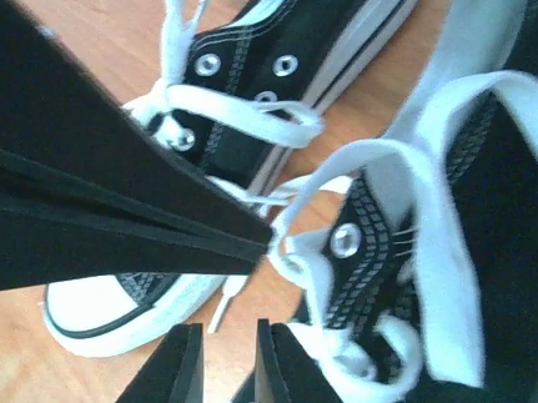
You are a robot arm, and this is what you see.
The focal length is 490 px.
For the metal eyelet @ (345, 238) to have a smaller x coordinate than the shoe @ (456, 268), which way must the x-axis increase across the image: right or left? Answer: right
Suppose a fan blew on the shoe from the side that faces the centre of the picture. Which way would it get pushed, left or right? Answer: right
